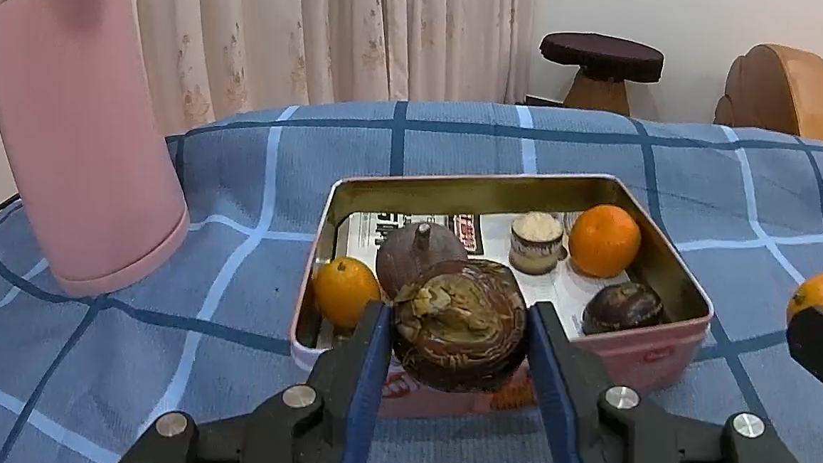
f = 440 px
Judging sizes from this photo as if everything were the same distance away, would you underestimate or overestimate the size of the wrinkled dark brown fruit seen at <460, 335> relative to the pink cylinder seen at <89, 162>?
overestimate

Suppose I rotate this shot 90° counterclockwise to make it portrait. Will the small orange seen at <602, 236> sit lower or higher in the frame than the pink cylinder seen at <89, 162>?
higher

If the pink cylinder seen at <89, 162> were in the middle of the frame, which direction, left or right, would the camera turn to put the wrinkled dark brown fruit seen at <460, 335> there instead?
right

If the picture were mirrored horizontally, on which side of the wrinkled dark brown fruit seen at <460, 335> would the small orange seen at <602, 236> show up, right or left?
left

